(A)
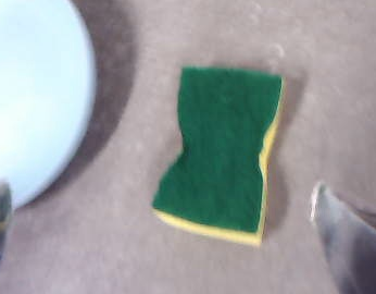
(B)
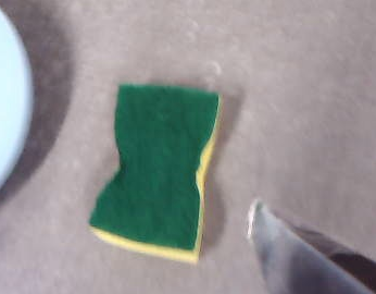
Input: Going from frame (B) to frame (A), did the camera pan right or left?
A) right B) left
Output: B) left
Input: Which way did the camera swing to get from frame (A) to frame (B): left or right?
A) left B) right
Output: B) right
